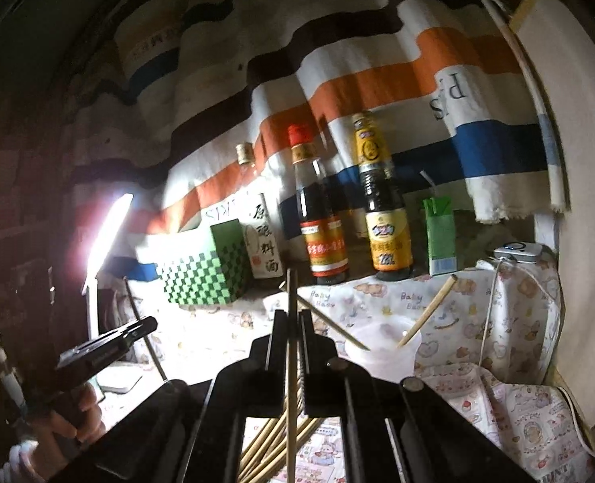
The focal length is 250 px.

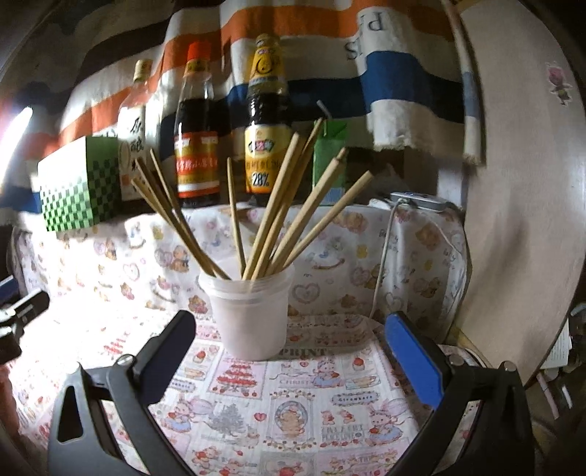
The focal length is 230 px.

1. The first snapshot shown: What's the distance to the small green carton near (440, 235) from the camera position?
29.5 centimetres.
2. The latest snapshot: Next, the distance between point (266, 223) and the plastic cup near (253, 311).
8.3 centimetres.
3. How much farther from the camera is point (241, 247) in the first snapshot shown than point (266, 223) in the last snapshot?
26.5 centimetres.
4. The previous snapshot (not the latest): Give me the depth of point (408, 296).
30.4 centimetres.
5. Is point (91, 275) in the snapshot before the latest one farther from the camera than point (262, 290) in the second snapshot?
Yep.
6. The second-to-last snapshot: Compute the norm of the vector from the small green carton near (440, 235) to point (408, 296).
9.6 centimetres.
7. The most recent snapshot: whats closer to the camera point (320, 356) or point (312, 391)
Point (312, 391).
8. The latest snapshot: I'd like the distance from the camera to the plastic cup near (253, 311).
19.4 centimetres.
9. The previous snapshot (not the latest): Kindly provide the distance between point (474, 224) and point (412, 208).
12.5 centimetres.
